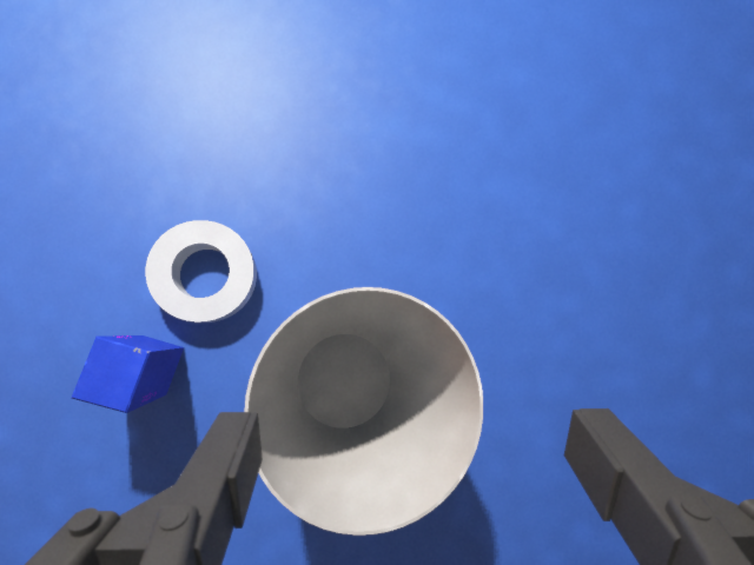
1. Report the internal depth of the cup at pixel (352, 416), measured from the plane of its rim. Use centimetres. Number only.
10.1
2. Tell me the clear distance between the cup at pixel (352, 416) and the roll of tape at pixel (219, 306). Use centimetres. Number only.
4.1
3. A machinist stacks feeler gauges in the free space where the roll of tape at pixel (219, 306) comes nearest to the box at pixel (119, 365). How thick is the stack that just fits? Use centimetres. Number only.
1.6
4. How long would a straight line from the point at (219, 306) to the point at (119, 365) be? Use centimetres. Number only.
6.3
